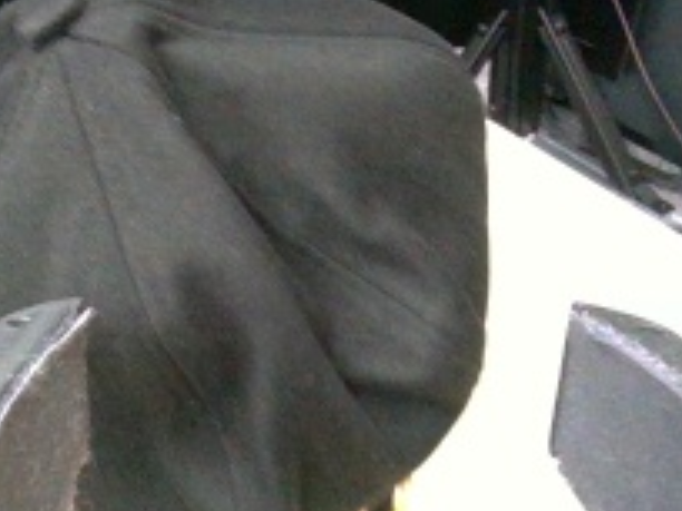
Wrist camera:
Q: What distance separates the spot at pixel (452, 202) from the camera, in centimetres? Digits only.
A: 21.8
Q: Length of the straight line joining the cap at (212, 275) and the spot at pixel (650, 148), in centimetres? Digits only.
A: 156.1
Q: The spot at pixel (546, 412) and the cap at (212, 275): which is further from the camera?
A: spot at pixel (546, 412)
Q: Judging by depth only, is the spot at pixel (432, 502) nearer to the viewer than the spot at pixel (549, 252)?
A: Yes.
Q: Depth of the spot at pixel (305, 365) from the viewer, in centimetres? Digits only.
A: 18.9
